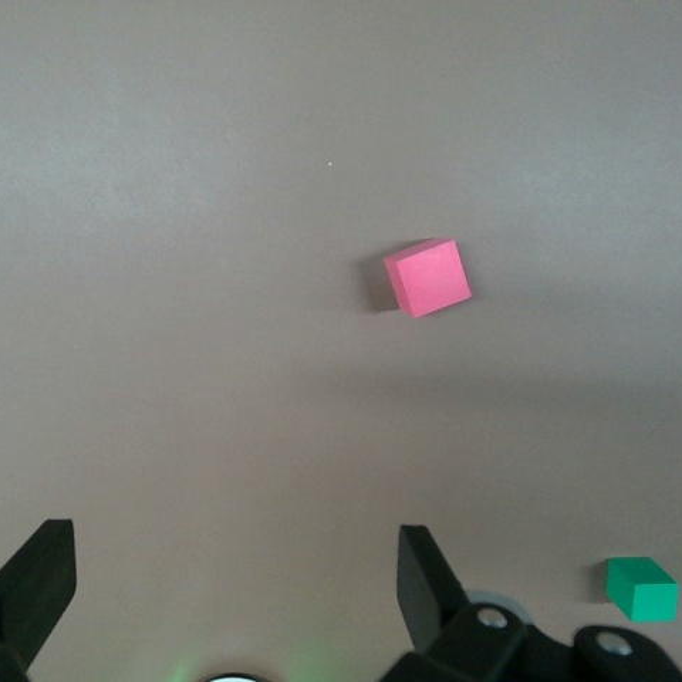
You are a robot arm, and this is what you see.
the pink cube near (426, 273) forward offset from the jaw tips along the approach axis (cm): 37.7
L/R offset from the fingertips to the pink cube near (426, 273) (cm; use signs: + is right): +15.9
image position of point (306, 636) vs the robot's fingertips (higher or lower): lower
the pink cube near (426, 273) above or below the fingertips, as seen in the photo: above
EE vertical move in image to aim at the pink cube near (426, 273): up
